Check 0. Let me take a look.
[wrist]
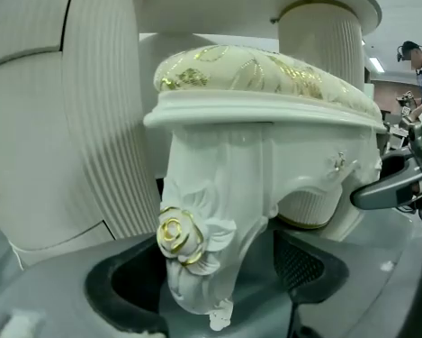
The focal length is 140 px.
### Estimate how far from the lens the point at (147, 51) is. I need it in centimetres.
That's 43.0cm.

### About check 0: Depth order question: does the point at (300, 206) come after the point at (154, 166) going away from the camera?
no

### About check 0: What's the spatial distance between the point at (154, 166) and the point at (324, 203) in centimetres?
I'd say 71.9cm.

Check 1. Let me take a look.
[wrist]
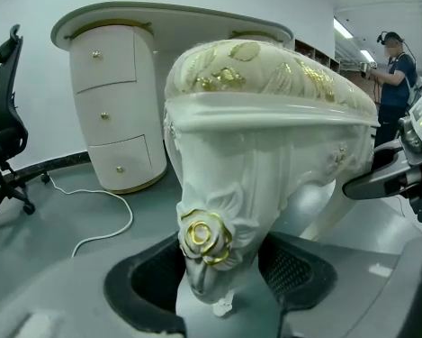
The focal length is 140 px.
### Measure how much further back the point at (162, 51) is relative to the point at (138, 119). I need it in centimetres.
21.3cm farther.

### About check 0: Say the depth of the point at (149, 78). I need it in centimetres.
The depth is 47.7cm.

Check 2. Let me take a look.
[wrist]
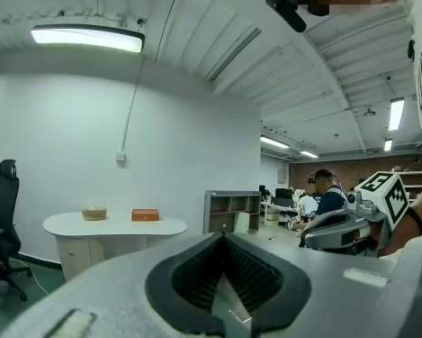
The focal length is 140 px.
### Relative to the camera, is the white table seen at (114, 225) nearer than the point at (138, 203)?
yes

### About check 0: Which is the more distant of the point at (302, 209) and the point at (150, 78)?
The point at (150, 78) is deeper.

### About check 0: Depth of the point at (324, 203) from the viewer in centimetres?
Maybe 35.5cm.

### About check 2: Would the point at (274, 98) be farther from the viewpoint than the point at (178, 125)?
yes

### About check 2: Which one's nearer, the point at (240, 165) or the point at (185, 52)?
The point at (185, 52) is the nearer one.

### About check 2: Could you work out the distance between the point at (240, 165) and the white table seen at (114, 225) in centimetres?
Somewhere around 168.0cm.

